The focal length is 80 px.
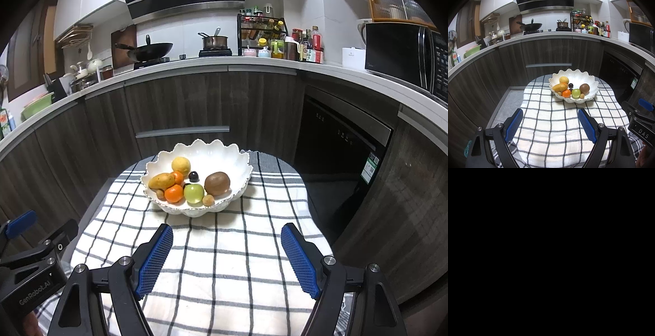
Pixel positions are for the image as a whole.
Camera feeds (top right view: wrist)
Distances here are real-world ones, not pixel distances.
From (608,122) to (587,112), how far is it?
0.122m

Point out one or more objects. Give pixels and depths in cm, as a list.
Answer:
- checked cloth [551, 122]: 30.6 cm

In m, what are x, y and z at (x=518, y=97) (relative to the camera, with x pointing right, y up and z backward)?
(-0.480, -0.150, -1.119)

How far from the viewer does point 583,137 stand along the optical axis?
237 mm

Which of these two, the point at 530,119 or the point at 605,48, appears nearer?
the point at 530,119

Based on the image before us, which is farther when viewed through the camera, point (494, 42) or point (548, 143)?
point (494, 42)

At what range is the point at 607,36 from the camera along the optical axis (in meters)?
0.625

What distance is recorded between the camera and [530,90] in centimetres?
48.2

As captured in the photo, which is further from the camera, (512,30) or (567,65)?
(512,30)

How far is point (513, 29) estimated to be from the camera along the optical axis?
41.41 inches

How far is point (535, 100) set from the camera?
41.4 cm

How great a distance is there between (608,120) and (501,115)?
43.90 inches

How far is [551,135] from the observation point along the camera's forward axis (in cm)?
25.9

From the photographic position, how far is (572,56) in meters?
0.853

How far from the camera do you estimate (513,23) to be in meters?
0.982

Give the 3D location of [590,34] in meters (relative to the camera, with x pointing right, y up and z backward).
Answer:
(0.434, 0.578, -0.650)

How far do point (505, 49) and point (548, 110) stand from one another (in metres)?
0.948

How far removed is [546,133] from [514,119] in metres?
0.232
